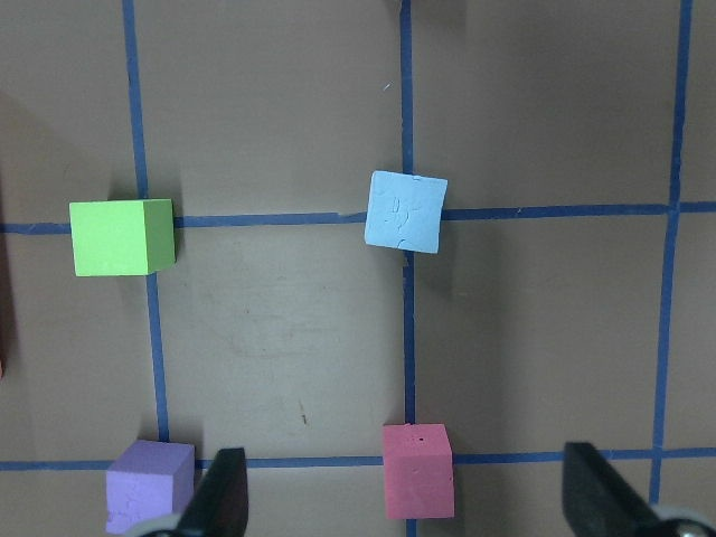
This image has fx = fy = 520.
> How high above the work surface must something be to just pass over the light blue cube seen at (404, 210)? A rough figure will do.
0.06 m.
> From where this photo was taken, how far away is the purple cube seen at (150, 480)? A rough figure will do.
0.45 m.
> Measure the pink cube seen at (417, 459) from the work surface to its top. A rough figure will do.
0.06 m.
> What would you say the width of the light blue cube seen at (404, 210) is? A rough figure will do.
0.06 m.
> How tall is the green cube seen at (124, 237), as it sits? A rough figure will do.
0.06 m.
